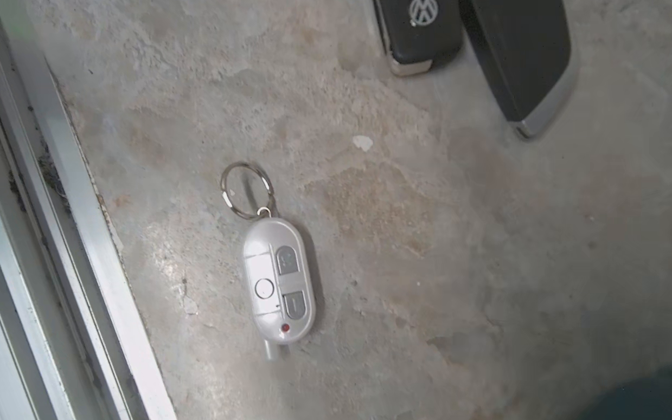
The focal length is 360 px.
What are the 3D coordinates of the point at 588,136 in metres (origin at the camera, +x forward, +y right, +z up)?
(0.193, 0.123, 0.032)

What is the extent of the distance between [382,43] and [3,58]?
193 mm

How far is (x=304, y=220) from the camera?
182 mm

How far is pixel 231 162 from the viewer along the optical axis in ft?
0.607

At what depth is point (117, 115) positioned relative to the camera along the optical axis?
18.7 centimetres

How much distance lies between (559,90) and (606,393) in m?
0.136

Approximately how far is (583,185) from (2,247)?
28.7 cm

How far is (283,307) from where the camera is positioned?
16.4 cm

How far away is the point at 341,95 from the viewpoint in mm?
192

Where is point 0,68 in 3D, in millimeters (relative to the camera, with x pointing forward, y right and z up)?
(189, -172, 67)

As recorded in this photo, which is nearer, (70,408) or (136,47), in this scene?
(70,408)

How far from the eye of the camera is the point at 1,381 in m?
0.160

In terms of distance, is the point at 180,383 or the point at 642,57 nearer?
the point at 180,383

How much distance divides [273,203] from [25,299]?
130mm

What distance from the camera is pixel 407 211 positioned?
18.5 centimetres

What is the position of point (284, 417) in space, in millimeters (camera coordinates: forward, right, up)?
(166, -26, -96)

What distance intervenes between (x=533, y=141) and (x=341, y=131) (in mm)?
94

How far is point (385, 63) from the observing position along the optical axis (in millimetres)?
196

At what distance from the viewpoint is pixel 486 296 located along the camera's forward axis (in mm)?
179

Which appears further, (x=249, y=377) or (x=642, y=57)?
(x=642, y=57)
